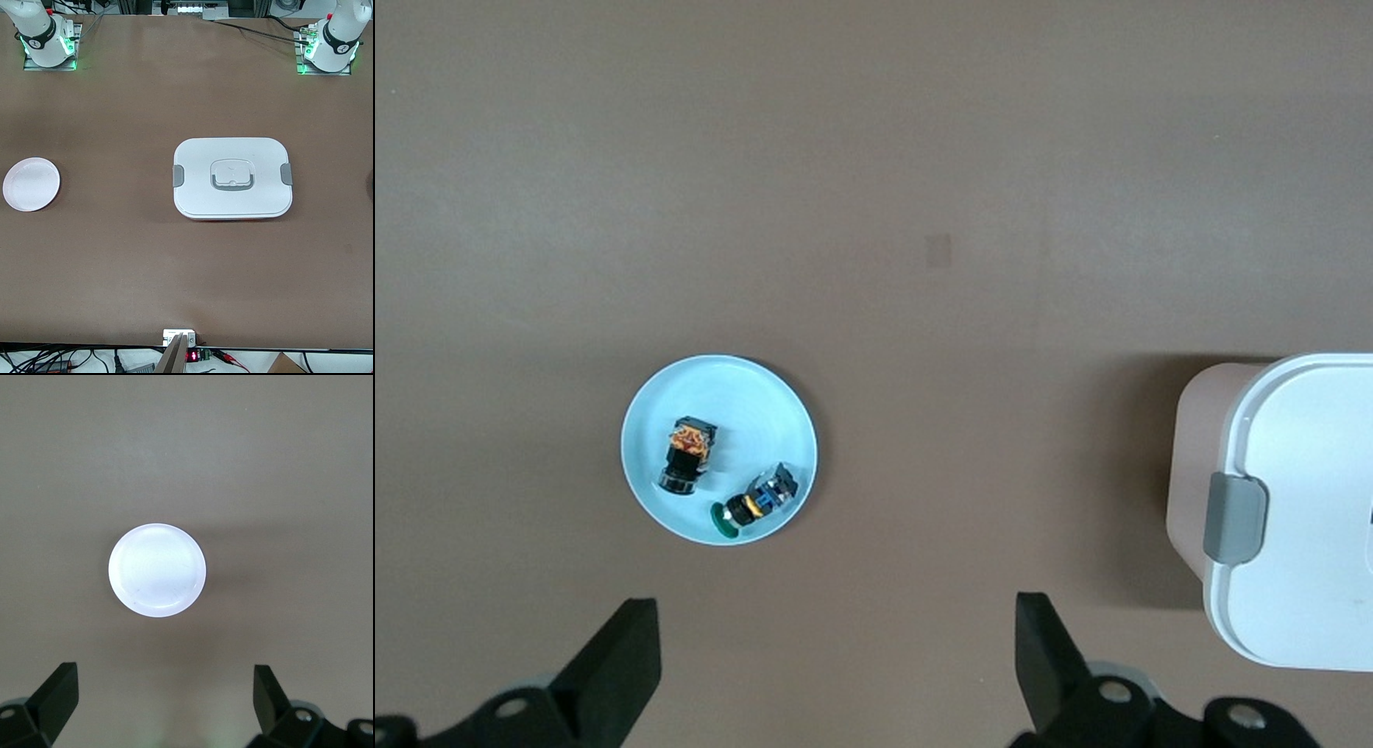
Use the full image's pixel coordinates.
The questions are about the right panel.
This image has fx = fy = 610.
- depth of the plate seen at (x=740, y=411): 57.4cm.
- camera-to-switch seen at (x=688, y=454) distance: 55.2cm.
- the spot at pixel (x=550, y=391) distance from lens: 57.8cm.
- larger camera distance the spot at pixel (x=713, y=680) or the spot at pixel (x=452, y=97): The spot at pixel (x=713, y=680).
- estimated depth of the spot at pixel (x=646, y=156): 54.1cm.
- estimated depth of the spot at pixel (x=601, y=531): 60.0cm.
